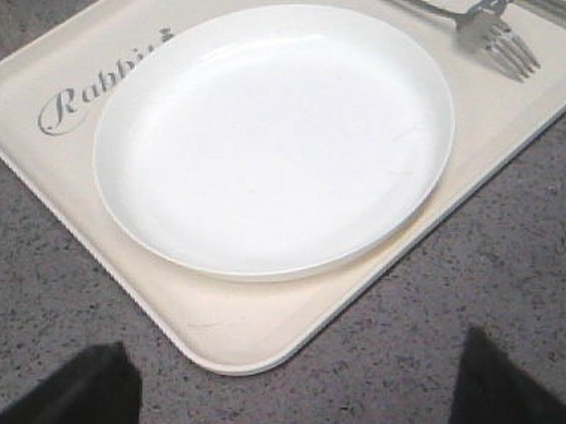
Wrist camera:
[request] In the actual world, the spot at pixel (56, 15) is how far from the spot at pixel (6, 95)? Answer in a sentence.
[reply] The spot at pixel (56, 15) and the spot at pixel (6, 95) are 7.6 cm apart.
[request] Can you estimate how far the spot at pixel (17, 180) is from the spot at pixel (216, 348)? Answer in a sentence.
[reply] The vector from the spot at pixel (216, 348) to the spot at pixel (17, 180) has a length of 16.2 cm.
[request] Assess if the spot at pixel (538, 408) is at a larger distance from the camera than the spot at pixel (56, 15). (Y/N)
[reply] N
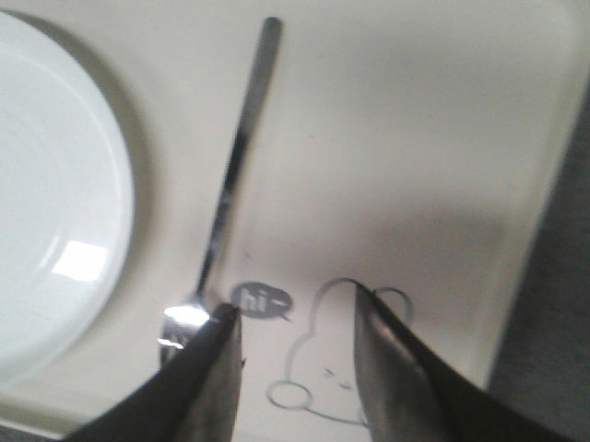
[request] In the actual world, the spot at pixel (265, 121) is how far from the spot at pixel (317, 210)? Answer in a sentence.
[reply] The spot at pixel (265, 121) and the spot at pixel (317, 210) are 5.0 cm apart.
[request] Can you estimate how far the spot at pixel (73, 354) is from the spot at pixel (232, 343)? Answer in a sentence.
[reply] The vector from the spot at pixel (232, 343) to the spot at pixel (73, 354) has a length of 16.3 cm.
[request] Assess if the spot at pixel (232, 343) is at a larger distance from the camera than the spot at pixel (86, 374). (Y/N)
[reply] N
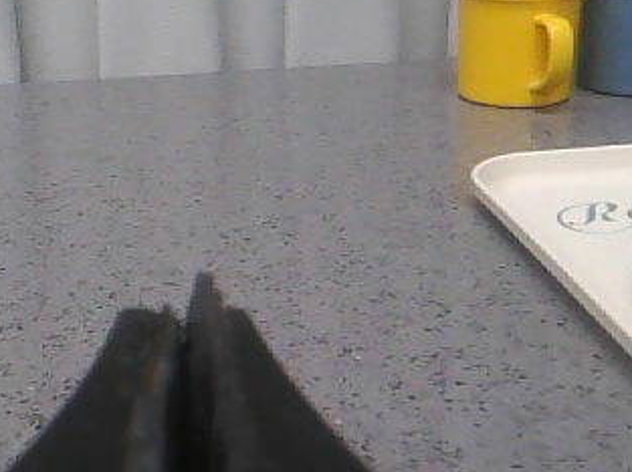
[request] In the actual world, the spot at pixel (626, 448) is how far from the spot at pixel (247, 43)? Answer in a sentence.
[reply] The spot at pixel (626, 448) and the spot at pixel (247, 43) are 48.8 cm apart.
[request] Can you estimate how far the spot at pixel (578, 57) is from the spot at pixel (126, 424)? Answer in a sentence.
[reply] The vector from the spot at pixel (126, 424) to the spot at pixel (578, 57) has a length of 59.5 cm.
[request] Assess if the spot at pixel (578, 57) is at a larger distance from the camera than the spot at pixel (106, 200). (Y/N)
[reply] Y
